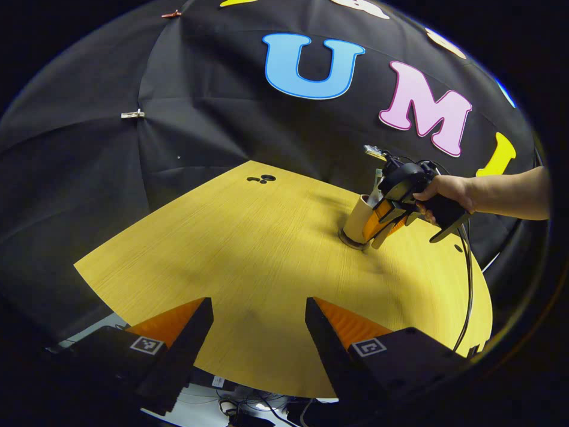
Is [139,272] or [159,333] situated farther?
[139,272]

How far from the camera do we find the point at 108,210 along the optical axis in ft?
1.585

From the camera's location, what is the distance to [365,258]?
396 millimetres

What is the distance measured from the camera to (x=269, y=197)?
0.542m

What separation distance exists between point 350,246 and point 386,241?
13.8cm

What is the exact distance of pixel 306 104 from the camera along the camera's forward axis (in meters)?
0.536

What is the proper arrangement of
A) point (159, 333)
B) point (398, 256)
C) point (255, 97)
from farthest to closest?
point (255, 97), point (398, 256), point (159, 333)

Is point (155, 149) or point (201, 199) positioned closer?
point (201, 199)

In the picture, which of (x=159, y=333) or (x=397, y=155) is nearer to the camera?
(x=159, y=333)

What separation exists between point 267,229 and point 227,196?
167mm

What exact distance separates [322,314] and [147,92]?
2.721 ft

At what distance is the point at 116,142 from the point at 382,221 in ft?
2.672

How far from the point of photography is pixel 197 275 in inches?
10.36

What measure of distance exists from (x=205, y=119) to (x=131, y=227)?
52.6 centimetres

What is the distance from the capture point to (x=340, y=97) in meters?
0.492

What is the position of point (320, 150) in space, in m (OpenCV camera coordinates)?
(0.133, -0.252, 0.641)

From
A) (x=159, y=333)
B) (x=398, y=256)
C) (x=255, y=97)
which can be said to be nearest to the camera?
(x=159, y=333)

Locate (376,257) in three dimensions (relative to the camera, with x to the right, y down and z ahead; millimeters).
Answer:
(220, 116, 407)

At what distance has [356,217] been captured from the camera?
1.325 ft

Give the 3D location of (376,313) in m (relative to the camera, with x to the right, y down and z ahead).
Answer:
(0.168, 0.195, 0.269)

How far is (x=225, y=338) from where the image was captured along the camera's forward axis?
188 mm

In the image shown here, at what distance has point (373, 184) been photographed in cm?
66.8

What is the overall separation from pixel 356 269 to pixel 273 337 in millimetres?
232
